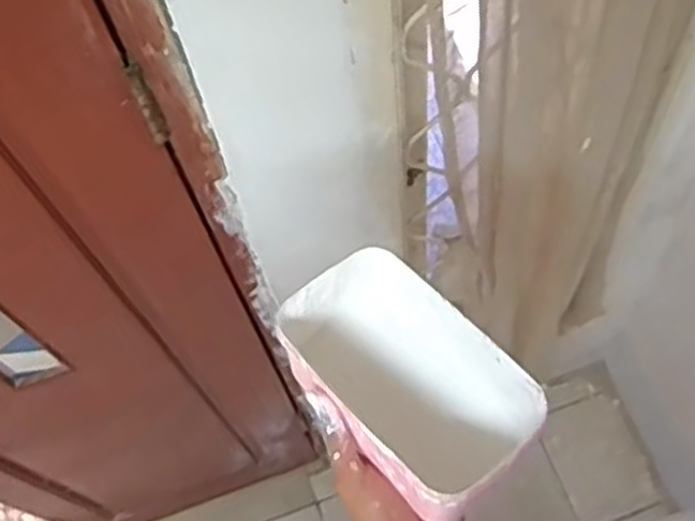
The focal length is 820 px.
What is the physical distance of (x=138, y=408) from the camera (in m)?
1.772

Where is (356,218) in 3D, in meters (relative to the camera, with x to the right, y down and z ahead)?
(0.012, -0.057, 1.096)

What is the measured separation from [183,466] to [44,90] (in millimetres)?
1484

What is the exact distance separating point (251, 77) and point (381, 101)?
155 millimetres

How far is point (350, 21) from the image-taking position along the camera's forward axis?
74.0cm

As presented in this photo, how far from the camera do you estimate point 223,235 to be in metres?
1.000

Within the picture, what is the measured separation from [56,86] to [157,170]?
17.8 cm

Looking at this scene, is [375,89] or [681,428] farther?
[681,428]

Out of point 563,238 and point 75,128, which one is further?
point 563,238

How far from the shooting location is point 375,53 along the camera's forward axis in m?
0.793

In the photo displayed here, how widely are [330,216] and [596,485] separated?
1342 mm

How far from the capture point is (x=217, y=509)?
218.9 cm

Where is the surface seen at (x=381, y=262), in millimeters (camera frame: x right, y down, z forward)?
(26, 1, 624)

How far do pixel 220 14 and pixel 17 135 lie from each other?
8.96 inches

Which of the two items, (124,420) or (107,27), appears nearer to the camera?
(107,27)

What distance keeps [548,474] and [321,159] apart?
1.478 m

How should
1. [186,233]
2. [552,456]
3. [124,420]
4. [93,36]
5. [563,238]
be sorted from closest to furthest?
[93,36]
[186,233]
[563,238]
[124,420]
[552,456]

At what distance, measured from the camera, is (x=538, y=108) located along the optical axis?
3.066 feet

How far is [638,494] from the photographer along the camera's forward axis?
6.861ft

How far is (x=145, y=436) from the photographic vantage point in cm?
188.0

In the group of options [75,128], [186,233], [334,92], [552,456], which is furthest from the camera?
[552,456]

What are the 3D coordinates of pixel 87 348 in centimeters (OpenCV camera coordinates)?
(-37.5, 12.6, 119.9)

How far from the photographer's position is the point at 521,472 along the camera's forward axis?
215.3 cm
